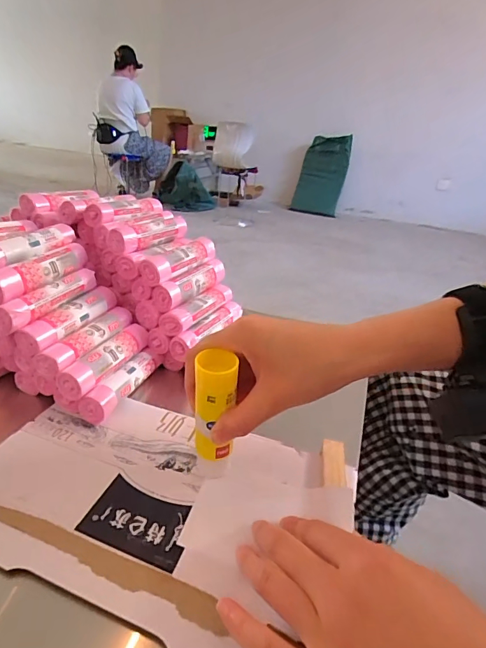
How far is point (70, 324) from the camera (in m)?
0.403
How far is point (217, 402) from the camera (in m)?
0.289
